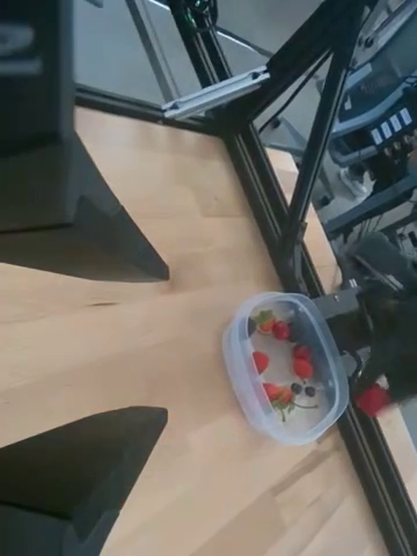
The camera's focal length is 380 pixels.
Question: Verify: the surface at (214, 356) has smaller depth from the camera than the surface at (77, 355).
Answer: No.

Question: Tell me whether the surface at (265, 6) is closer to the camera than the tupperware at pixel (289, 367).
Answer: No.

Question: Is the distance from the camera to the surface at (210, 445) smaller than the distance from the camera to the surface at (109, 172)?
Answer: Yes.

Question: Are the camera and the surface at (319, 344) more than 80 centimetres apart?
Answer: No.

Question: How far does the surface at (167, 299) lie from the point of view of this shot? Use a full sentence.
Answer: The estimated depth of the surface at (167, 299) from the camera is 41.4 centimetres.

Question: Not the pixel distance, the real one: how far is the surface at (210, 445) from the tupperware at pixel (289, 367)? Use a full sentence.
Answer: The surface at (210, 445) and the tupperware at pixel (289, 367) are 17.1 centimetres apart.

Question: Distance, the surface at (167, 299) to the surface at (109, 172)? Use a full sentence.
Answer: The direct distance between the surface at (167, 299) and the surface at (109, 172) works out to 15.8 centimetres.

